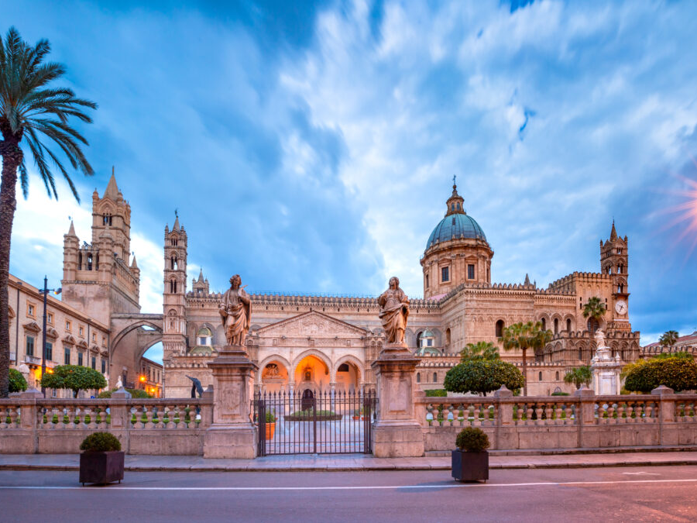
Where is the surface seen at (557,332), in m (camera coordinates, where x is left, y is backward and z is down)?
(-26.00, -70.98, 8.81)

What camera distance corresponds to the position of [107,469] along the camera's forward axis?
30.4 feet

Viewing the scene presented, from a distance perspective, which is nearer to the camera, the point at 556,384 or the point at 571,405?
the point at 571,405

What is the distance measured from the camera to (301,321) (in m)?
58.5

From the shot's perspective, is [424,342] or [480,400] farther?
[424,342]

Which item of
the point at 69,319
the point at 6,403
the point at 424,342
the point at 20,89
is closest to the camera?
the point at 6,403

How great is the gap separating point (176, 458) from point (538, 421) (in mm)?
8664

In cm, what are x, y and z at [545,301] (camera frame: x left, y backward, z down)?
(-2447, -7067, 492)

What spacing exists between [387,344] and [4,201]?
47.3ft

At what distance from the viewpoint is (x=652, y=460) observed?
12360 mm

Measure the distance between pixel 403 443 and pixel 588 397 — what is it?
4808mm

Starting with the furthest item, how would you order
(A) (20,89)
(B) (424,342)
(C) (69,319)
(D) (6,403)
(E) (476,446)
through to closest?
(B) (424,342) → (C) (69,319) → (A) (20,89) → (D) (6,403) → (E) (476,446)

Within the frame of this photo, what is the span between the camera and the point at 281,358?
57.0 m

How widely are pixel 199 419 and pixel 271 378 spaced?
152 ft

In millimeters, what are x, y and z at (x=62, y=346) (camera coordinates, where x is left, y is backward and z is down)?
(25003, -47966, 7454)

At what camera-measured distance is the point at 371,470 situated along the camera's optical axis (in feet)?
37.7

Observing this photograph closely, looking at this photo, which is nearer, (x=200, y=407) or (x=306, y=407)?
(x=200, y=407)

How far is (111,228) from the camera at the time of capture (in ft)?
241

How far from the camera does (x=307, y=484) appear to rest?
9689 millimetres

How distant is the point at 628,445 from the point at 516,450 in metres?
3.00

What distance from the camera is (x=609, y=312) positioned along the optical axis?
2840 inches

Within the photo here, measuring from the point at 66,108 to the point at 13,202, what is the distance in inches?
166

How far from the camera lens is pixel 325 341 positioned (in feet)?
190
